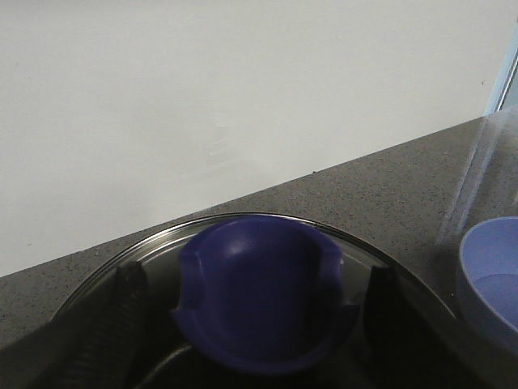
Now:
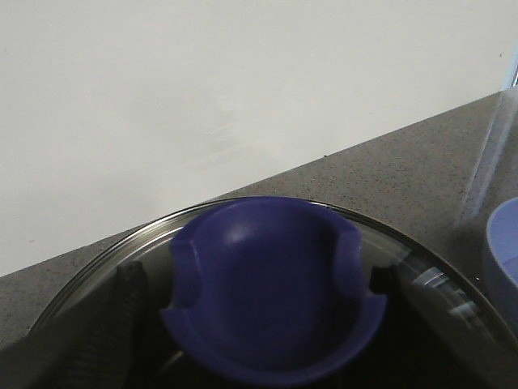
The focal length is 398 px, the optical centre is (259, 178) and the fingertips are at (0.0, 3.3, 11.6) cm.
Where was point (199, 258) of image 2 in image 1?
[203, 267]
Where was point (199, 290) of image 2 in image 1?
[203, 294]
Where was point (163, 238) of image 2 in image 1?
[165, 248]
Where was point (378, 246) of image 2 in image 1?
[356, 261]
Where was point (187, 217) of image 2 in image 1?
[188, 229]
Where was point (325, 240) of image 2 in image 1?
[311, 256]
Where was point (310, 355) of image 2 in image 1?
[291, 349]
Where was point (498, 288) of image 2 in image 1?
[468, 304]
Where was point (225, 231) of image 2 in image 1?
[225, 245]
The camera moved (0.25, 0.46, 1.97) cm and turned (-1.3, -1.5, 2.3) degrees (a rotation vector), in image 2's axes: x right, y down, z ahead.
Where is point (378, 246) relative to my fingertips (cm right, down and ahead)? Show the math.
In image 1: (356, 261)
Lens distortion: small
With the camera's turn undone = (356, 261) rotated by (1.3, 1.5, -2.3) degrees = (370, 248)
Parallax in x = 370 − 378 = -8 px, too small to triangulate
Depth by eye ≈ 18.0 cm
Right of the camera = (x − centre x) × depth ÷ focal length = (378 − 259) × 18.0 ÷ 398 = 5.4 cm
Down from the camera = (y − centre y) × depth ÷ focal length = (246 − 178) × 18.0 ÷ 398 = 3.1 cm
From the fingertips = (right, down, depth) − fingertips = (5.4, 3.1, 18.0) − (0.0, 3.3, 11.6) = (5.4, -0.2, 6.4) cm
Would the fingertips close on that exact spot? no
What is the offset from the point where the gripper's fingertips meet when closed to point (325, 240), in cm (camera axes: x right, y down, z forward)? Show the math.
In image 1: (311, 256)
Lens distortion: small
With the camera's turn undone = (311, 256) rotated by (1.3, 1.5, -2.3) degrees = (324, 245)
Parallax in y = 245 − 240 = 5 px, too small to triangulate
Depth by eye ≈ 11.9 cm
Right of the camera = (x − centre x) × depth ÷ focal length = (325 − 259) × 11.9 ÷ 398 = 2.0 cm
Down from the camera = (y − centre y) × depth ÷ focal length = (240 − 178) × 11.9 ÷ 398 = 1.9 cm
From the fingertips = (right, down, depth) − fingertips = (2.0, 1.9, 11.9) − (0.0, 3.3, 11.6) = (2.0, -1.4, 0.3) cm
Would the fingertips close on that exact spot? maybe
